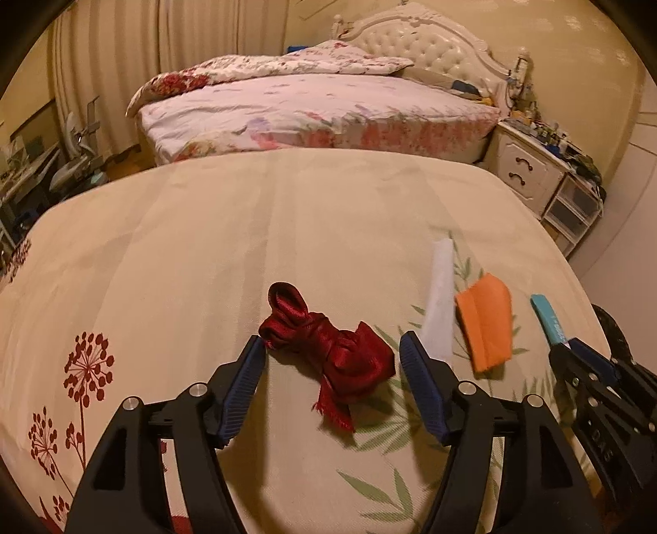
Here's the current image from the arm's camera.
Distance (the white strip wrapper at (439, 304), the knotted dark red ribbon at (329, 349)) (cm):
7
Euclidean the spot at pixel (251, 314)–the folded orange paper at (487, 325) (cm):
14
true distance the spot at pixel (377, 174) to the spot at pixel (174, 334) (cm):
22
3D dist the spot at pixel (361, 390) to the spot at pixel (246, 365) (cm):
5
viewer distance to the spot at pixel (482, 105) (cm):
106
viewer distance to the spot at pixel (528, 235) (cm):
20
distance camera to the white strip wrapper at (439, 304) (cm):
14
